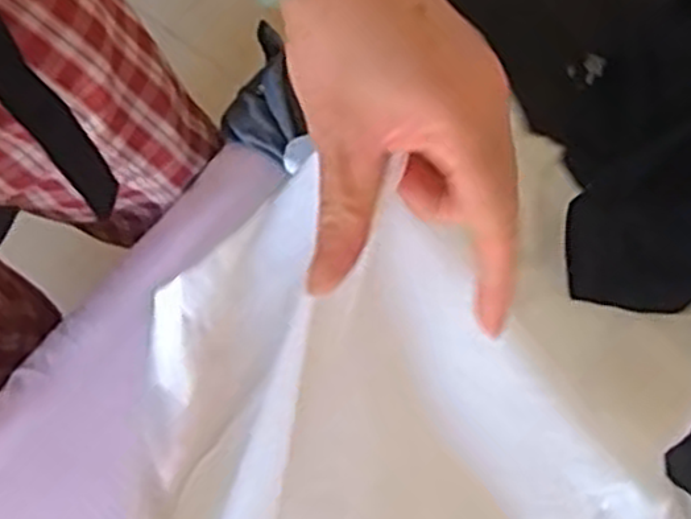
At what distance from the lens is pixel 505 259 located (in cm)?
32.4

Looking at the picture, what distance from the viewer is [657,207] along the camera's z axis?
0.586 meters

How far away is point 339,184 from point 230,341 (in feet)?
0.427

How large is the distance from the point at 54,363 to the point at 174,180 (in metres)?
0.171

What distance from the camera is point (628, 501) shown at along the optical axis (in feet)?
1.559

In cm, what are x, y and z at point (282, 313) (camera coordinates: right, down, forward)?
(-2.3, 2.0, 37.0)

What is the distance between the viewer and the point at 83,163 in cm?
57.6

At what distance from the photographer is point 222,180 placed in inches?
30.92

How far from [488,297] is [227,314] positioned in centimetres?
15.4

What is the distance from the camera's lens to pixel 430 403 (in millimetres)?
395

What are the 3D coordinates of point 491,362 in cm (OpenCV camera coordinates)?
(6.6, 4.5, 40.6)

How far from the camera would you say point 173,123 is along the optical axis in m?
0.748

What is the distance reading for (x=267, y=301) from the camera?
396 mm

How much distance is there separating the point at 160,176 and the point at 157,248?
0.061 m

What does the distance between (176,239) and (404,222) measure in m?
0.446

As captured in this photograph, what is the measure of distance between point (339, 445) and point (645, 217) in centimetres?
30.9

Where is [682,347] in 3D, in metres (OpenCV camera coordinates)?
(0.216, 0.056, 0.565)

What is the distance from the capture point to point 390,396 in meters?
0.384
